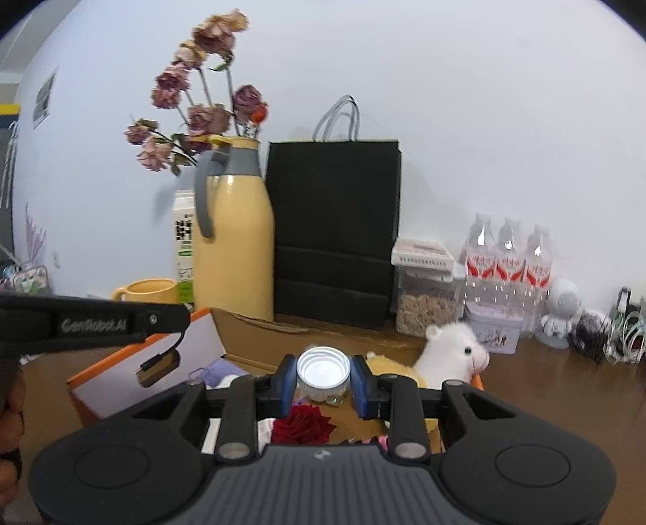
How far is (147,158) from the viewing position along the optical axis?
1.510 ft

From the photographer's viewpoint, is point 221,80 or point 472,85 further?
point 221,80

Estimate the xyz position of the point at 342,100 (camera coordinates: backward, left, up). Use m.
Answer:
(-0.546, -0.042, 0.406)

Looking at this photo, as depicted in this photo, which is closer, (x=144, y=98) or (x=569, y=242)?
(x=569, y=242)

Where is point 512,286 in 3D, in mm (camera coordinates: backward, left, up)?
(-485, -356, 10)

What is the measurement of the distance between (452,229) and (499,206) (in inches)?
4.41

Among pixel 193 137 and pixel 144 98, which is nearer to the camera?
pixel 193 137

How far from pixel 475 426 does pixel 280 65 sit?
76.6 centimetres

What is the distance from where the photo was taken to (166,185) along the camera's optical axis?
74.6 cm

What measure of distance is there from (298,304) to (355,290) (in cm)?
11.4

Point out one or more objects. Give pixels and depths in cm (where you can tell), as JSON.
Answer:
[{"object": "plush alpaca", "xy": [452, 356], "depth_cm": 24.7}, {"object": "box", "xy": [133, 364], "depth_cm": 25.4}, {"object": "purple pouch", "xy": [218, 369], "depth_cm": 29.0}, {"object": "white bottle cap", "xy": [323, 364]}]

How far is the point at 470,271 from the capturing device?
508 mm

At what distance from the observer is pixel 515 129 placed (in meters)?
0.45

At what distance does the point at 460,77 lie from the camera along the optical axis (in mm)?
453

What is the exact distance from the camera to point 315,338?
1.127ft

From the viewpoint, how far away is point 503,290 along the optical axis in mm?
494

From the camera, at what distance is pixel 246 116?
1.455 ft

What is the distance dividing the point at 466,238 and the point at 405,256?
0.20m
